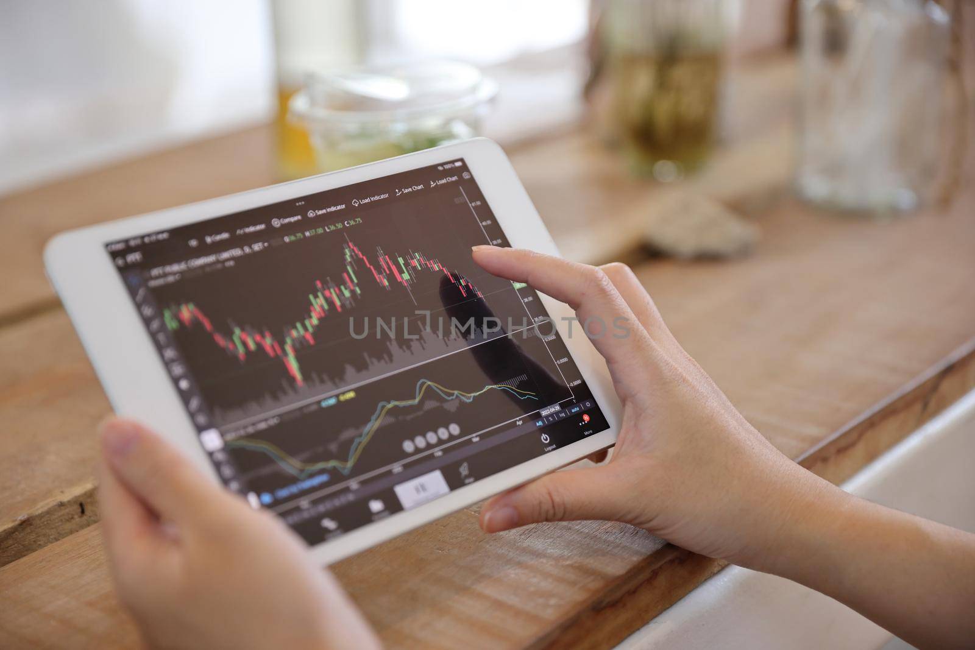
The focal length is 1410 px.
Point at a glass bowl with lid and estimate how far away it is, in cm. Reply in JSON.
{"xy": [390, 109], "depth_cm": 80.5}
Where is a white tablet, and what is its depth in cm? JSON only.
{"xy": [341, 342], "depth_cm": 54.3}
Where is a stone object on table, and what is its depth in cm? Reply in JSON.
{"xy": [697, 228], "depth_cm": 86.2}
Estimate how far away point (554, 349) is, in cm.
57.4
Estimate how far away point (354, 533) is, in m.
0.512
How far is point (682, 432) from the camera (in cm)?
54.3
